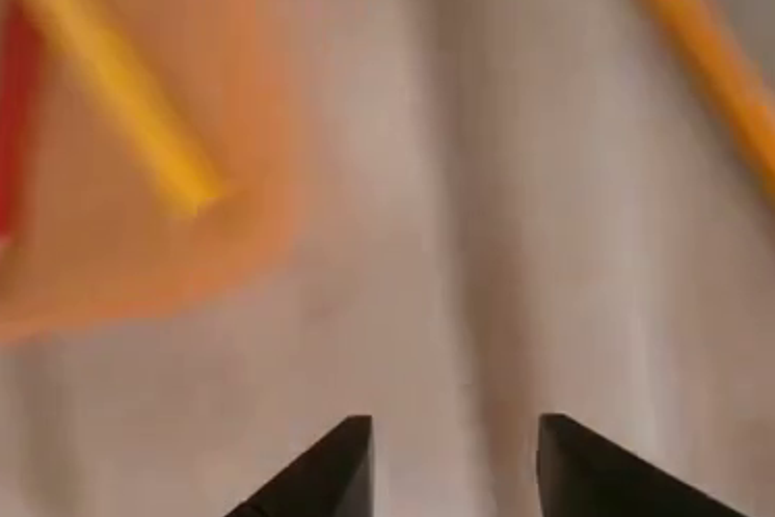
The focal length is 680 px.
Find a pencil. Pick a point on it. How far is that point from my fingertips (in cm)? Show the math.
Where the fingertips would meet: at (467, 441), depth ≈ 10.9 cm
Pencil: at (63, 3), depth ≈ 13.6 cm
Ahead = object depth − fingertip depth = 13.6 − 10.9 = 2.7 cm
Right of the fingertips ≈ -8.0 cm
Down from the fingertips ≈ -8.5 cm
Straight-line distance = √(ahead² + right² + down²) = √(2.7² + (-8.0)² + (-8.5)²) = 12.0 cm
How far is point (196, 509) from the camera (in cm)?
15.2
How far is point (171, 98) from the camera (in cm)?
14.5
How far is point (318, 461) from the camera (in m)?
0.085
